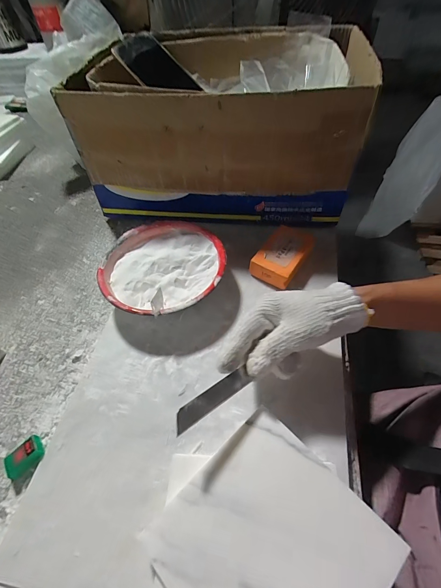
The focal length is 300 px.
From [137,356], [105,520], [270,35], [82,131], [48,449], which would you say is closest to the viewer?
[105,520]

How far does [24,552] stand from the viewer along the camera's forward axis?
268mm

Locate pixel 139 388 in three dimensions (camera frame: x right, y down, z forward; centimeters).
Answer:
(-9.5, 11.0, 35.2)

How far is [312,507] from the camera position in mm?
251

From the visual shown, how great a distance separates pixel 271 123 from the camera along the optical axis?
0.366 metres

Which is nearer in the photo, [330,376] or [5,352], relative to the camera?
[330,376]

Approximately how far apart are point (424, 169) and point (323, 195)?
111.8cm

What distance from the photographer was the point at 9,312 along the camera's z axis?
44.7 centimetres

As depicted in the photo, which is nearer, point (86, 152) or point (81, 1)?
point (86, 152)

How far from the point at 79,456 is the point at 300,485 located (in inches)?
8.66

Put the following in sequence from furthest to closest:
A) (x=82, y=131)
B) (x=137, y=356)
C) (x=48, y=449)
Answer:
(x=82, y=131) > (x=137, y=356) > (x=48, y=449)

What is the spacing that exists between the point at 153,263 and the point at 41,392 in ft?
0.697

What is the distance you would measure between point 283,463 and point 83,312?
12.93 inches

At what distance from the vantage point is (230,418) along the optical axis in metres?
0.328

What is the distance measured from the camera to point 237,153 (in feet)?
1.318

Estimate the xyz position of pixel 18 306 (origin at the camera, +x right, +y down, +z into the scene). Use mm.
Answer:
(-303, 18, 453)

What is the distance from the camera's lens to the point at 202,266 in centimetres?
42.1

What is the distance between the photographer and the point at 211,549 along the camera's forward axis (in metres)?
0.239

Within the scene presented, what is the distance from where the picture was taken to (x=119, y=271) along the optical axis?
41.9 centimetres

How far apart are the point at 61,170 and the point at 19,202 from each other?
125 mm

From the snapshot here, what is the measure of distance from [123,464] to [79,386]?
10.6 cm

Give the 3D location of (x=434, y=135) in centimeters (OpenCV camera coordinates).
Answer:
(84.7, -62.8, 119.7)

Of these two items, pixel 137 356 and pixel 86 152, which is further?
pixel 86 152
